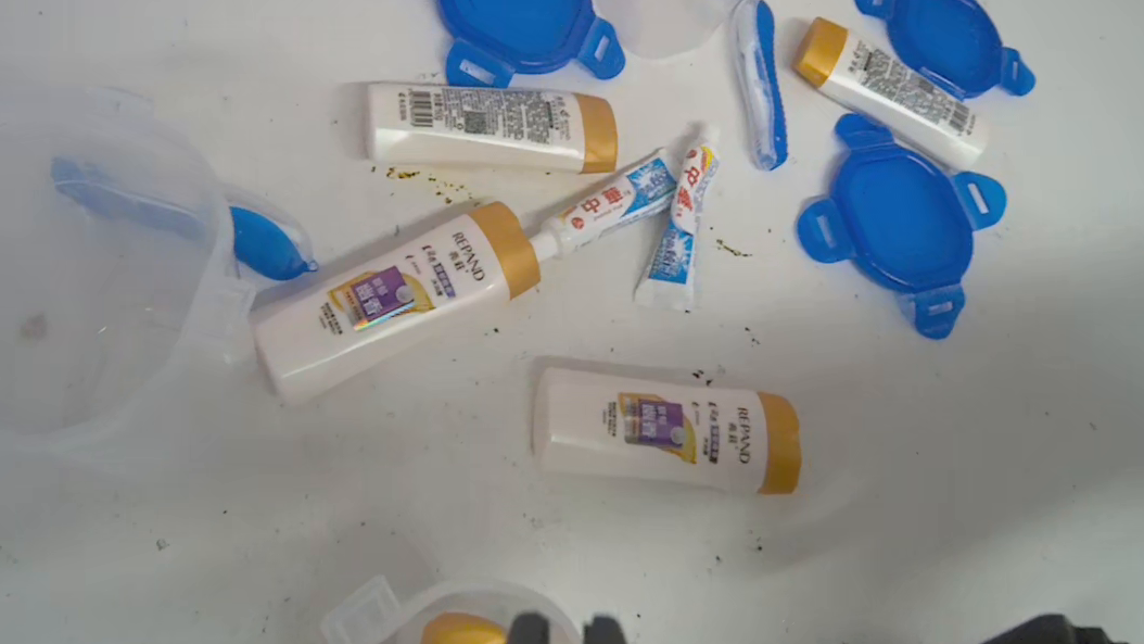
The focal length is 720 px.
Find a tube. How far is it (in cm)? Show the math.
Position in the image: (847, 65)
Edges: (804, 42), (983, 149)
Apparent size = √((983 - 804)² + (149 - 42)²) = 209 px
Physical size ≈ 12.0 cm
Depth = focal length · physical size / apparent size = 720 · 12.0 / 209 = 41.3 cm
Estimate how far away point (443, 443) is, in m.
0.309
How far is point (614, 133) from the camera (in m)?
0.367
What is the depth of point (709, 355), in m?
0.360
